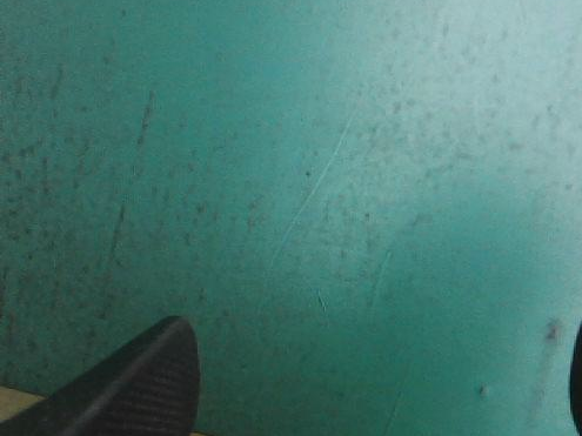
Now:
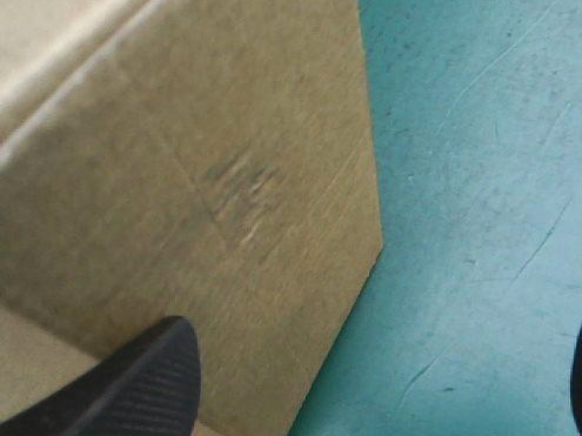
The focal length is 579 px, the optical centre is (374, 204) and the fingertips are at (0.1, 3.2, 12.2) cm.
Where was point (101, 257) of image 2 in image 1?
out of view
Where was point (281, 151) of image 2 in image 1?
out of view
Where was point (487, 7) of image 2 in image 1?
[277, 142]
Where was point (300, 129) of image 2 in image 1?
out of view
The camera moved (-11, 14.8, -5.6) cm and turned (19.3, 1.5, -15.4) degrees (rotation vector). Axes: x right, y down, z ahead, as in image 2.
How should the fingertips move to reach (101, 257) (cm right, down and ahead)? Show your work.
Match in image 1: out of view, so can't triangulate
Estimated depth ≈ 9.5 cm
Right of the camera = (x − centre x) × depth / focal length = (101 − 374) × 9.5 / 579 = -4.5 cm
Down from the camera = (y − centre y) × depth / focal length = (257 − 204) × 9.5 / 579 = 0.9 cm
From the fingertips = (right, down, depth) − fingertips = (-4.5, 0.9, 9.5) − (0.1, 3.2, 12.2) = (-4.6, -2.3, -2.7) cm
Between the fingers? no
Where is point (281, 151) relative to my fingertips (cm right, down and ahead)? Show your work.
Match in image 1: out of view, so can't triangulate
Estimated depth ≈ 13.3 cm
Right of the camera = (x − centre x) × depth / focal length = (281 − 374) × 13.3 / 579 = -2.1 cm
Down from the camera = (y − centre y) × depth / focal length = (151 − 204) × 13.3 / 579 = -1.2 cm
From the fingertips = (right, down, depth) − fingertips = (-2.1, -1.2, 13.3) − (0.1, 3.2, 12.2) = (-2.2, -4.4, 1.1) cm
Between the fingers? no
